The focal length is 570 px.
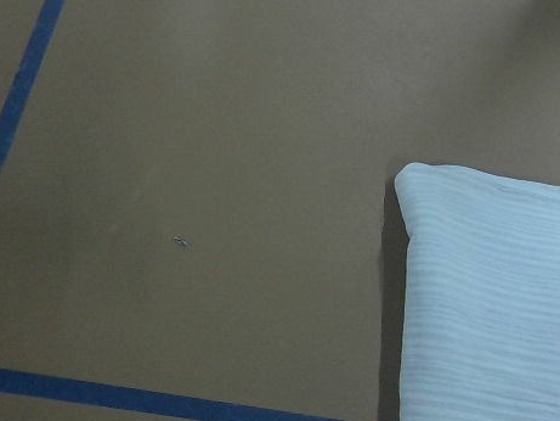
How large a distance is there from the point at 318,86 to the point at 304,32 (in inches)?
1.62

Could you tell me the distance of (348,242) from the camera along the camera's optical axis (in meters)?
0.333

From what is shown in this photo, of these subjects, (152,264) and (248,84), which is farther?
(248,84)

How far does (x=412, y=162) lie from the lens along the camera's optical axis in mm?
365

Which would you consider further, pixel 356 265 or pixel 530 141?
pixel 530 141

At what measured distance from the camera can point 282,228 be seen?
325 mm

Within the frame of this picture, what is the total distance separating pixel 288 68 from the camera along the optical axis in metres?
0.361

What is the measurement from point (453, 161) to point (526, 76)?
4.19 inches

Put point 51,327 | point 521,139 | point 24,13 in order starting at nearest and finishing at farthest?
point 51,327
point 24,13
point 521,139

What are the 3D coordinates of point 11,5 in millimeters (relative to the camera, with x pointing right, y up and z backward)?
(-153, 117, -324)

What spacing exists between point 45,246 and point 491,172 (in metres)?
0.280

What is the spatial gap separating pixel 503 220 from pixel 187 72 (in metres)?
0.224

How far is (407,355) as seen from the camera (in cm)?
31.9

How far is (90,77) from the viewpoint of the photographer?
1.060 feet

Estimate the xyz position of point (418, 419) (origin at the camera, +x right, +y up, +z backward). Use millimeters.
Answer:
(75, -113, -306)

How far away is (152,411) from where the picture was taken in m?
0.277

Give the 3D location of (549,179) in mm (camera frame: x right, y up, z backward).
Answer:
(190, 22, -391)

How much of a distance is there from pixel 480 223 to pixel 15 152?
0.914 feet

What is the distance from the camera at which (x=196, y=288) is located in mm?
301

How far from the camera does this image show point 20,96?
0.308 metres

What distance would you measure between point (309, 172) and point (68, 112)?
0.140 m

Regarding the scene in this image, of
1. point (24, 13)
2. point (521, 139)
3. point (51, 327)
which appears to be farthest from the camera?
point (521, 139)
